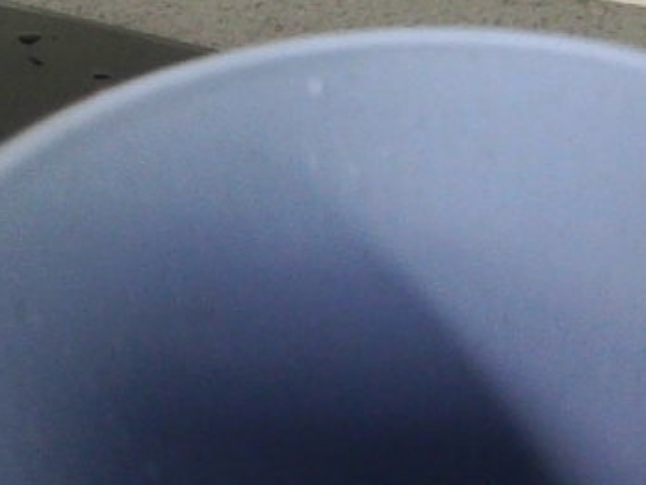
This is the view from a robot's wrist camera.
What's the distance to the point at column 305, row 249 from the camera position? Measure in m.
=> around 0.119 m
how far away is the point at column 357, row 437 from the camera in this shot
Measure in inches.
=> around 5.1 in
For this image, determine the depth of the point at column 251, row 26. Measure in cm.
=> around 35.9 cm
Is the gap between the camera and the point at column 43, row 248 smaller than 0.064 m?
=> no
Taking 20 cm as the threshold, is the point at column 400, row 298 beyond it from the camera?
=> no
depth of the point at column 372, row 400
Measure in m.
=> around 0.129 m
